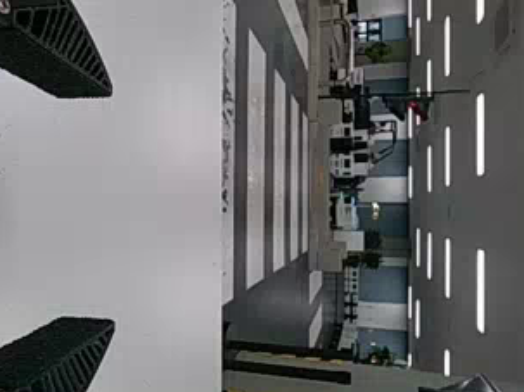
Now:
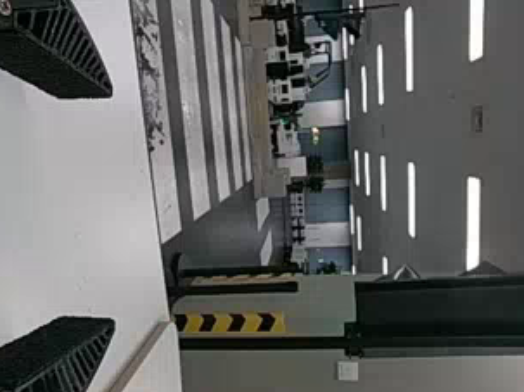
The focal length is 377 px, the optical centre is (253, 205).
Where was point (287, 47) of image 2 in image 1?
[353, 124]
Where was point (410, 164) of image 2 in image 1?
[480, 252]
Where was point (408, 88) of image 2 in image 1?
[479, 172]
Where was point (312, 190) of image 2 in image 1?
[367, 266]
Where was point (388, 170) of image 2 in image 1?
[453, 254]
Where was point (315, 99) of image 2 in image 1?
[377, 174]
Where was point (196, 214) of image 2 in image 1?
[249, 283]
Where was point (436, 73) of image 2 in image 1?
[511, 159]
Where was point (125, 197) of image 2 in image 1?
[196, 292]
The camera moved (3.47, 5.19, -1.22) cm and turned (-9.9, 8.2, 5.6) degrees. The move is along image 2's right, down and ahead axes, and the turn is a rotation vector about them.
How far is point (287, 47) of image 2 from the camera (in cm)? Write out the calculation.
Match in image 1: (353, 124)
Lens distortion: small
With the camera's turn undone = (353, 124) rotated by (9.9, -8.2, -5.6) degrees = (289, 48)
Parallax in x = 289 - 287 = 2 px, too small to triangulate
Estimated depth: about 905.6 cm
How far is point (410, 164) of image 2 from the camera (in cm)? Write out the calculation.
Match in image 1: (480, 252)
Lens distortion: small
With the camera's turn undone = (480, 252) rotated by (9.9, -8.2, -5.6) degrees = (412, 167)
Parallax in y = 167 - 164 = 3 px, too small to triangulate
Estimated depth: about 618.8 cm
